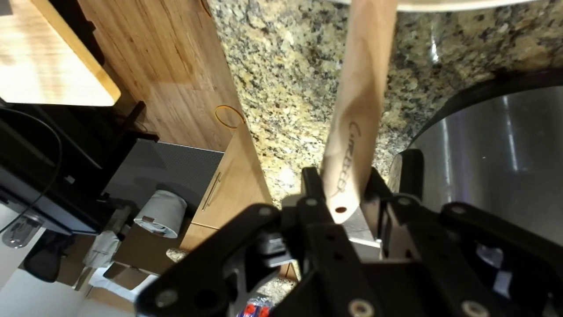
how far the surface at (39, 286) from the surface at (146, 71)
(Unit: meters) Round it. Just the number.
3.5

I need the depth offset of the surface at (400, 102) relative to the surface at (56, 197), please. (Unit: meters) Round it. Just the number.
-1.4

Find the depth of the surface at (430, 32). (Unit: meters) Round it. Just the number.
0.3

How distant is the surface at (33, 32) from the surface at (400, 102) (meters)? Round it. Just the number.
0.4

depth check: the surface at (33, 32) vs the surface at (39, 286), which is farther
surface at (39, 286)

